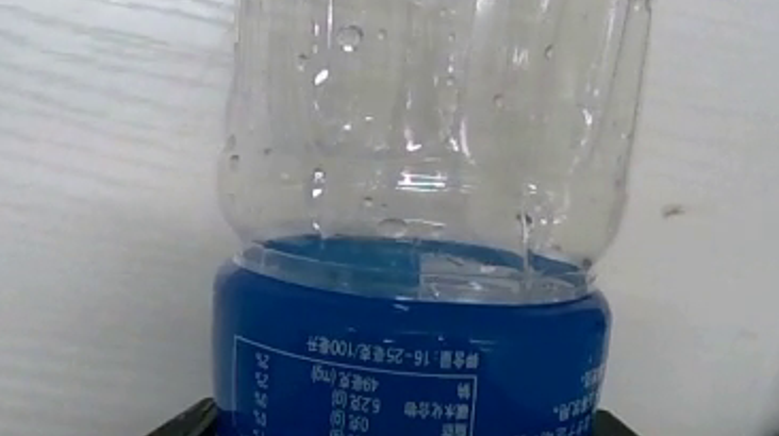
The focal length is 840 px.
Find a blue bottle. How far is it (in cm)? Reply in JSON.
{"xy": [428, 71], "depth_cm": 16.9}
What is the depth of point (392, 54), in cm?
16.8
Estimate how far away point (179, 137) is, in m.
0.17
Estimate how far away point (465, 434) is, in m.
0.11
